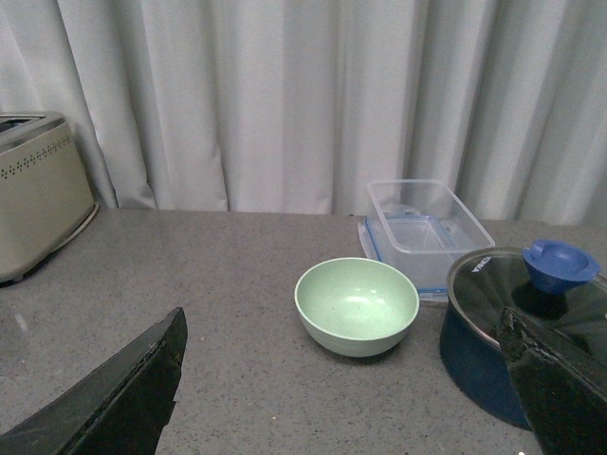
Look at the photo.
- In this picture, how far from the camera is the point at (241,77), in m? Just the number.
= 0.583
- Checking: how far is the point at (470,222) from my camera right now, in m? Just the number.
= 0.532
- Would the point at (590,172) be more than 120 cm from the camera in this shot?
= nope
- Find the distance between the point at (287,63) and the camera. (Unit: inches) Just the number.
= 22.1
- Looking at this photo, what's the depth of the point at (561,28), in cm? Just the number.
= 52.2
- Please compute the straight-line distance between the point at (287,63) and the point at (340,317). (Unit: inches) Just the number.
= 14.8
